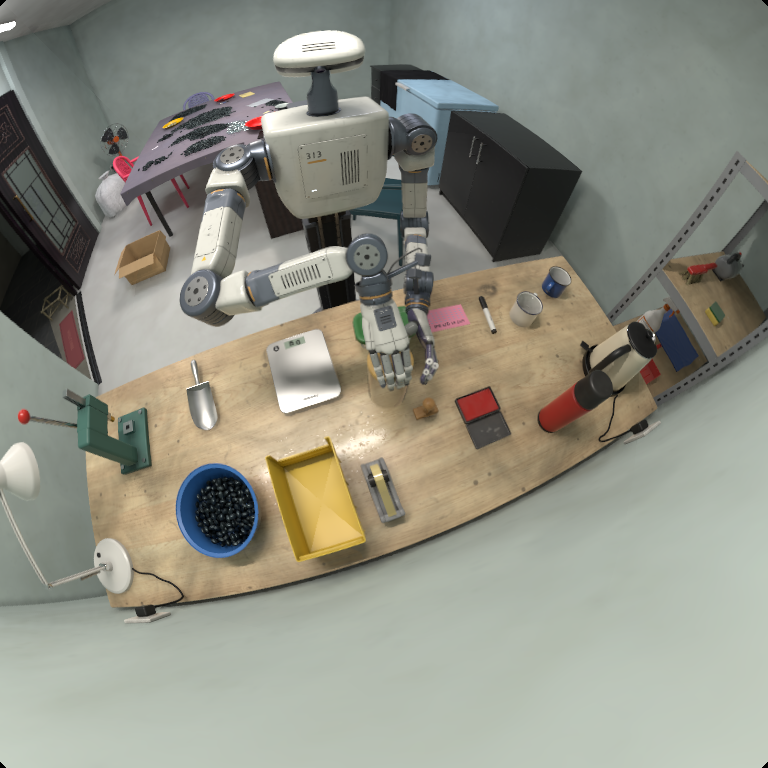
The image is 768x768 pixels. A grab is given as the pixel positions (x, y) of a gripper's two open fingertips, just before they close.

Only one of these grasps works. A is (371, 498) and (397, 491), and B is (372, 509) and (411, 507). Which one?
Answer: A

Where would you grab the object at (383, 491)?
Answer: [[367, 494], [396, 483]]

